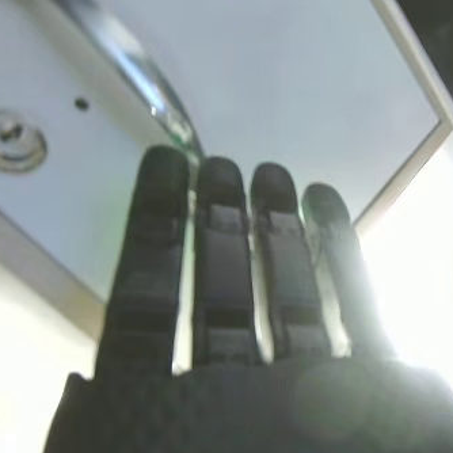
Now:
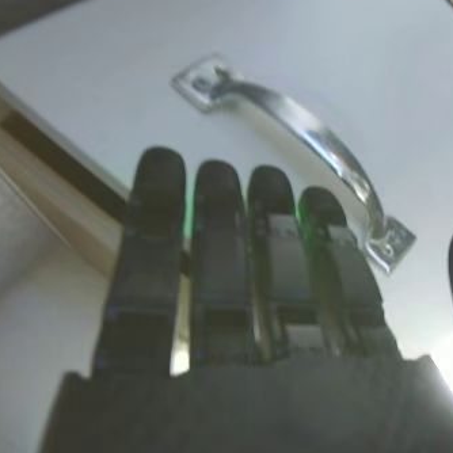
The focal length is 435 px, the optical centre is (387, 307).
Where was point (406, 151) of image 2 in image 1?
[276, 82]
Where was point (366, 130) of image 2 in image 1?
[233, 43]
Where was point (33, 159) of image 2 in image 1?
out of view
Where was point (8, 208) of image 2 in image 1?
out of view
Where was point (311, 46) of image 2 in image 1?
out of view
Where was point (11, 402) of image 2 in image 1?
out of view
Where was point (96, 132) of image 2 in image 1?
out of view
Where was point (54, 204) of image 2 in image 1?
out of view
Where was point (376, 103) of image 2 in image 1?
[248, 17]
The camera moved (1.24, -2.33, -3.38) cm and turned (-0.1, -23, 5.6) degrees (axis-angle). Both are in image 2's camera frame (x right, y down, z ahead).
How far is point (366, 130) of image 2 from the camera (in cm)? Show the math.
Same point in image 1: (233, 43)
Lens distortion: too large to triangulate
Depth ≈ 26.9 cm
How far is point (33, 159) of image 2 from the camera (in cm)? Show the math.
Same point in image 1: out of view, so can't triangulate
Depth ≈ 19.8 cm
